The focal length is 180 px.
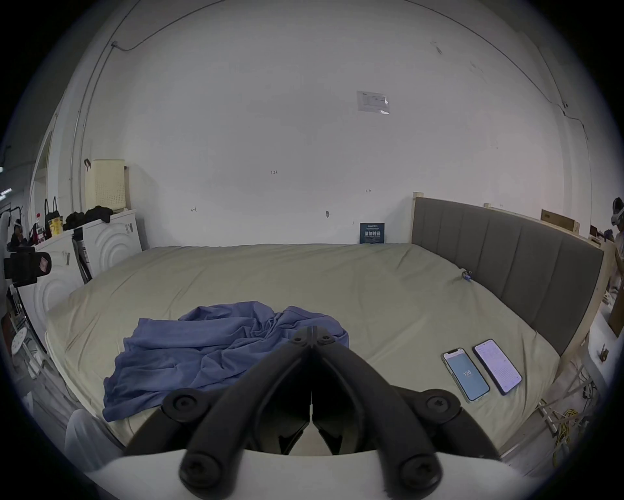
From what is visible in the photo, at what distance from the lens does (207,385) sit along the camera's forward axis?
260 mm

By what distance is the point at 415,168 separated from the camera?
108.1 cm

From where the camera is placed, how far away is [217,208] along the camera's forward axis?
1178mm

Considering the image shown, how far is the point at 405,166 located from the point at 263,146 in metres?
0.965

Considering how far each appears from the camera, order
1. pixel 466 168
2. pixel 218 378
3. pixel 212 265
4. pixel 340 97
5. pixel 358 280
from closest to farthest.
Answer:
pixel 218 378 → pixel 358 280 → pixel 212 265 → pixel 340 97 → pixel 466 168

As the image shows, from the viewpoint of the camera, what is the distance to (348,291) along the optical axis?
23.56 inches

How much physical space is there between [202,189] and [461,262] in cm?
160.1

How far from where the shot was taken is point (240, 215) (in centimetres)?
119.6

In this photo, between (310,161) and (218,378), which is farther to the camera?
(310,161)

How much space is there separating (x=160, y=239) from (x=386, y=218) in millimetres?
1834

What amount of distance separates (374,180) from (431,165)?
1.560 ft

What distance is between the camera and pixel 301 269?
2.564ft

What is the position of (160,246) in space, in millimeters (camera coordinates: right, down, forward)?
(-1222, -27, 1159)

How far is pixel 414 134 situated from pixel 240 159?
1.218m

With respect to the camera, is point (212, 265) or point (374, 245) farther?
point (374, 245)

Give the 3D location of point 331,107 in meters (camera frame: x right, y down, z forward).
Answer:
(0.129, -0.926, 0.968)

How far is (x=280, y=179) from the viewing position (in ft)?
3.692

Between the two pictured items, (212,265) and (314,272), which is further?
(212,265)

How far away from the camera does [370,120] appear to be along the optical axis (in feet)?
3.242

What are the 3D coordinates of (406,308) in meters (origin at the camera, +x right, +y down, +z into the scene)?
(0.278, 0.171, 0.485)

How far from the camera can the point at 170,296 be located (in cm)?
54.5

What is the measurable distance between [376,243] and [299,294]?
83.7 cm

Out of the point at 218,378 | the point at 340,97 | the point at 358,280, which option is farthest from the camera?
the point at 340,97
